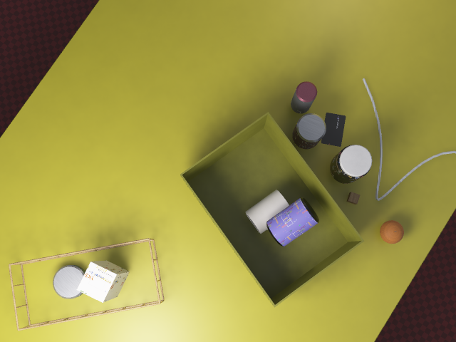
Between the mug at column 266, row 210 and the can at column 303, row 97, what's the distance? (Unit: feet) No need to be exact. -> 1 foot.
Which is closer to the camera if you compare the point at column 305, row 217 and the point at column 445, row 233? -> The point at column 305, row 217.
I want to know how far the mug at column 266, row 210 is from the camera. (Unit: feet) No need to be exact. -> 5 feet.
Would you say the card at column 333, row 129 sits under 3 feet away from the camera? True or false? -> False.
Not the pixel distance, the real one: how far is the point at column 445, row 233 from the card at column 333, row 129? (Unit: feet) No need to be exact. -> 3 feet.
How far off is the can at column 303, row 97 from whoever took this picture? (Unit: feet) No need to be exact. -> 5 feet.
